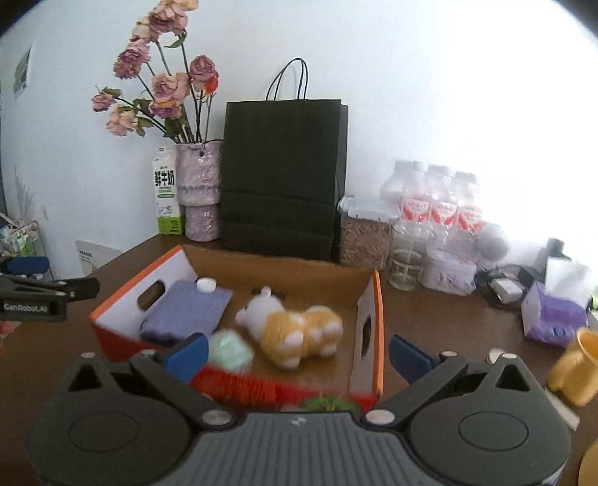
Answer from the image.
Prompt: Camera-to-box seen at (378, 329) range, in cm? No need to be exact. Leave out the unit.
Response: 29

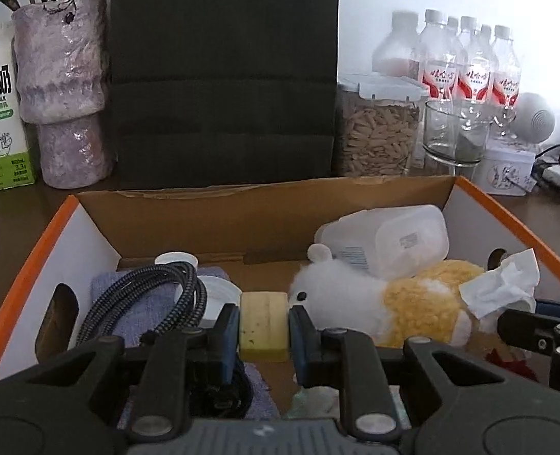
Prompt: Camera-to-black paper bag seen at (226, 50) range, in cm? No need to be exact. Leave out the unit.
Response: 38

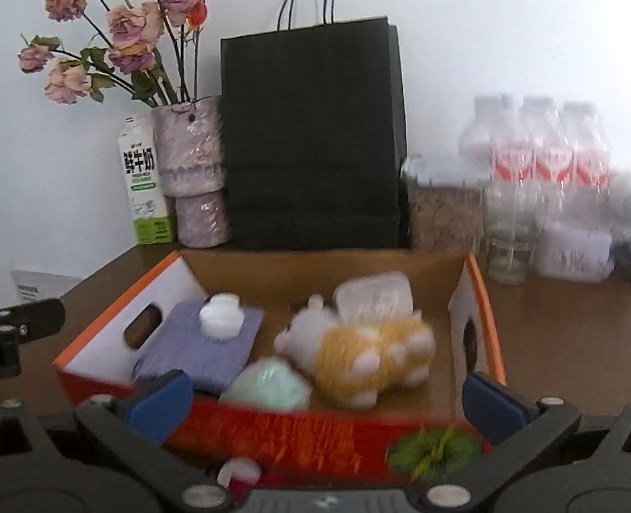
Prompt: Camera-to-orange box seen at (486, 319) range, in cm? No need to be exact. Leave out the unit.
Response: 29

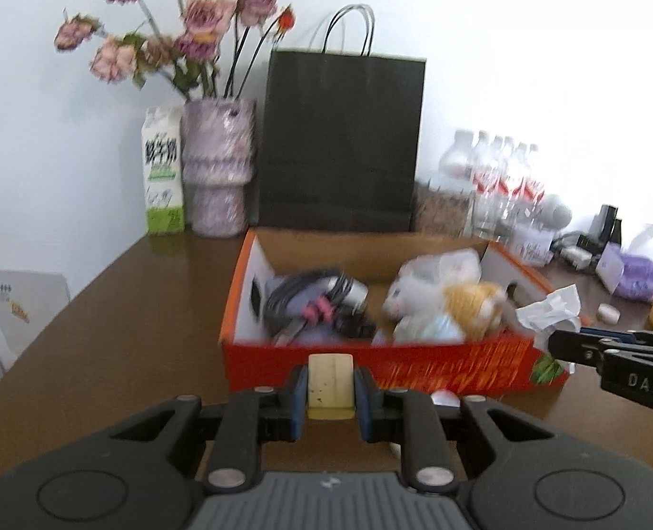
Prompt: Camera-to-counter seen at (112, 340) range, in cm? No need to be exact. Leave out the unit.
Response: 32

